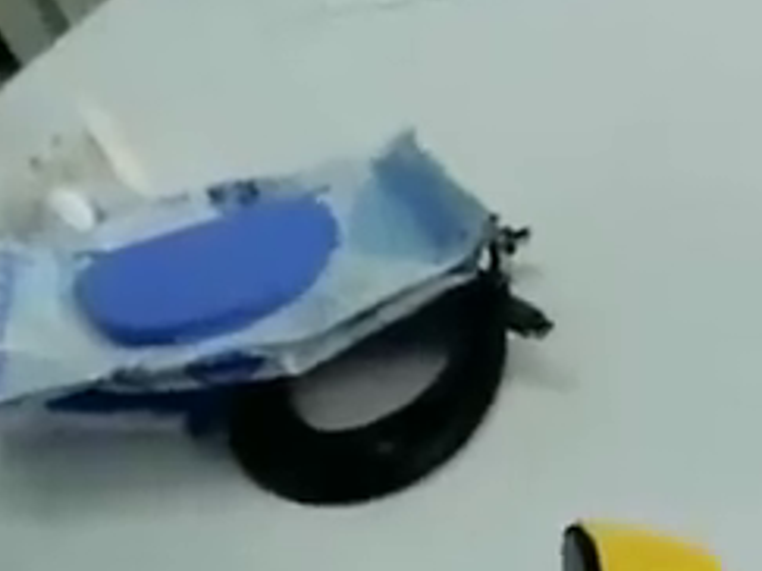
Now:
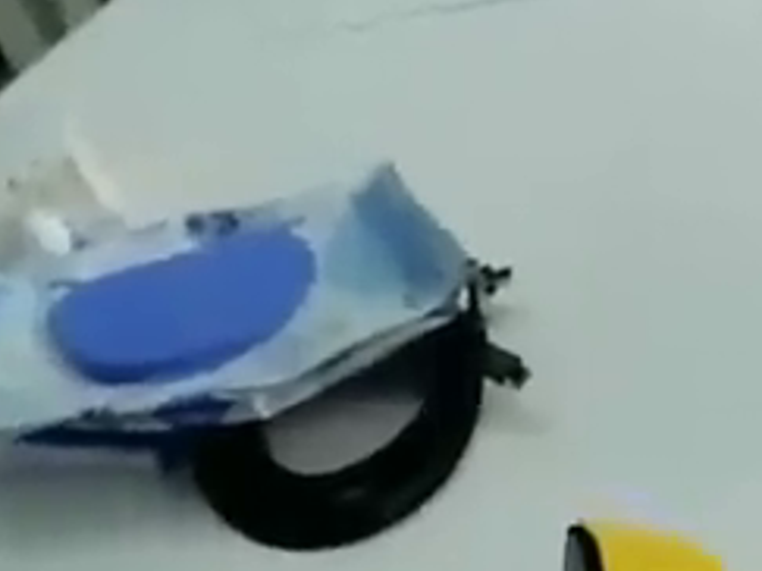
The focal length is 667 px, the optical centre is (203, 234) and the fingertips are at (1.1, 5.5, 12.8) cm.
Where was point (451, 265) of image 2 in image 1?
[473, 224]
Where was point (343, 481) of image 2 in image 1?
[370, 436]
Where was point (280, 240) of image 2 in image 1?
[304, 207]
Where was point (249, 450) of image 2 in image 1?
[277, 408]
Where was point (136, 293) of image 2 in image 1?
[161, 260]
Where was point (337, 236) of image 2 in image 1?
[359, 202]
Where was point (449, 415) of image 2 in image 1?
[474, 370]
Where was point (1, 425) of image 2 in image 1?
[30, 389]
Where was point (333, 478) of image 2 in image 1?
[361, 433]
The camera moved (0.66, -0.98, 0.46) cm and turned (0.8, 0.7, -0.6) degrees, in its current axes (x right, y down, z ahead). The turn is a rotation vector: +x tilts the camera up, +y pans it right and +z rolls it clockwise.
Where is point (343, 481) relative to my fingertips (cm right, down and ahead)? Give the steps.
In image 1: (370, 436)
Lens distortion: too large to triangulate
Depth by eye ≈ 19.7 cm
Right of the camera ≈ 4.4 cm
Down from the camera ≈ 7.8 cm
Offset = (right, down, depth) - fingertips = (4.4, 7.8, 19.7) - (1.1, 5.5, 12.8) = (3.3, 2.3, 6.9) cm
Between the fingers? no
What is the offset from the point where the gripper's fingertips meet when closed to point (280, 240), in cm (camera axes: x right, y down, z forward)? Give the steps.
In image 1: (304, 207)
Lens distortion: small
Without the rotation = (304, 207) rotated by (-0.8, -0.7, 0.6) degrees = (296, 217)
Shift in y = 217 - 240 = -23 px
Pixels from centre = 217 - 234 = -17 px
Depth = (focal length × move down - pixels from centre × move ahead) / shift = (667 × (-0.98) - (-17) × 0.46) / (-23) = (-653.66 - (-7.82)) / (-23) = -645.84 / (-23) = 28.1 cm
Right of the camera = (x - centre x) × depth / focal length = (280 - 203) × 28.1 / 667 = 3.2 cm
Down from the camera = (y - centre y) × depth / focal length = (240 - 234) × 28.1 / 667 = 0.3 cm
Offset = (right, down, depth) - fingertips = (3.2, 0.3, 28.1) - (1.1, 5.5, 12.8) = (2.1, -5.2, 15.3) cm
Between the fingers? no
